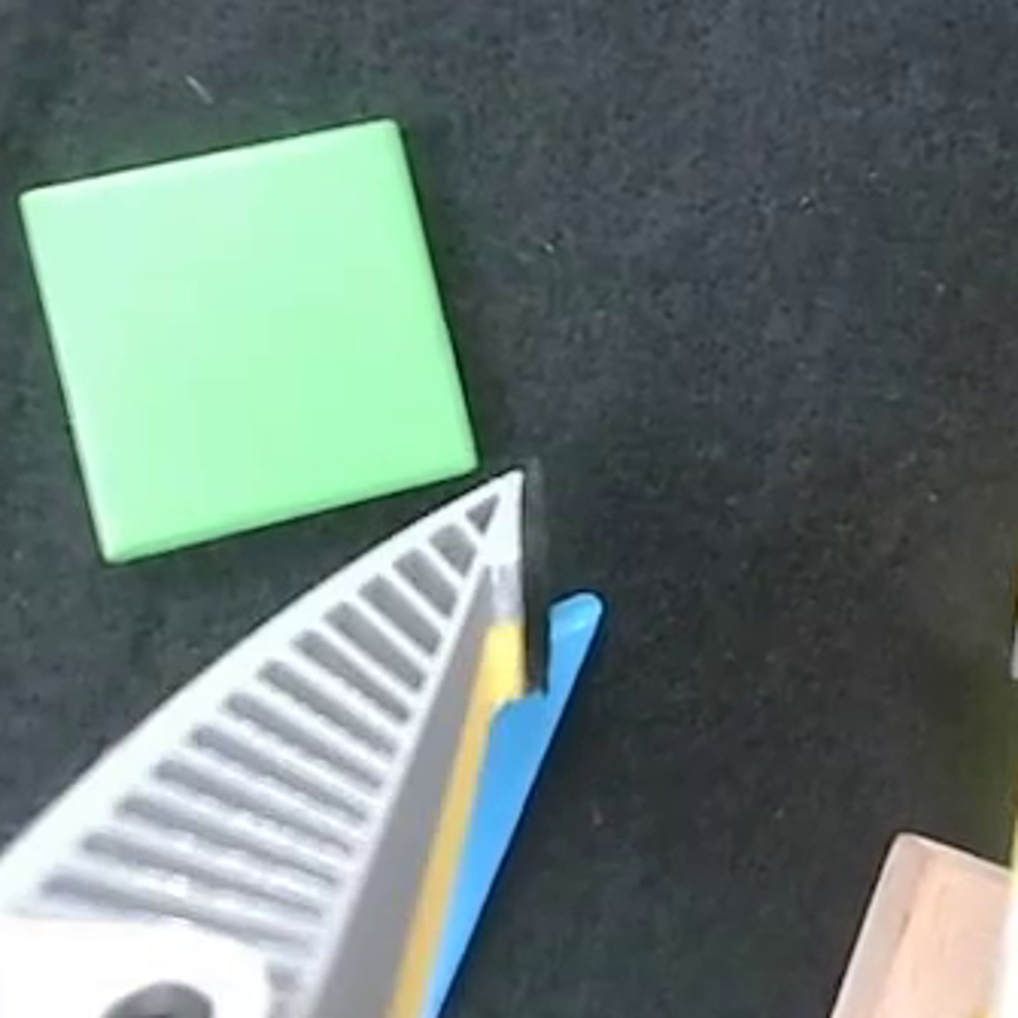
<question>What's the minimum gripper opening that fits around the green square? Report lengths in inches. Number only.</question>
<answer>1.3</answer>
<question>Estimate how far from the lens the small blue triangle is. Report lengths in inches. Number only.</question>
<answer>5.1</answer>
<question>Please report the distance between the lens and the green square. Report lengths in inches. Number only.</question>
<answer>5.0</answer>
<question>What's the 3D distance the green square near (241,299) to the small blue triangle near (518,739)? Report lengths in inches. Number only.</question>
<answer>1.9</answer>
